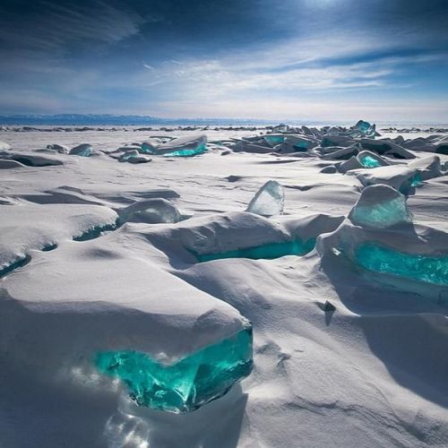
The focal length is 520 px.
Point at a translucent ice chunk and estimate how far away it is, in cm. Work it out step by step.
Position in the image: (182, 374)
Opposite edges: (99, 370), (252, 363)
Span in the image = √((252 − 99)² + (370 − 363)²) = 153 px
Real span ≈ 70.0 cm
Distance = focal length × real span ÷ span in the image = 520 × 70.0 ÷ 153 = 237.9 cm
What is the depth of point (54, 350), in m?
2.449
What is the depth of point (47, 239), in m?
3.395
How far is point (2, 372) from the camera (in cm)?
244.3
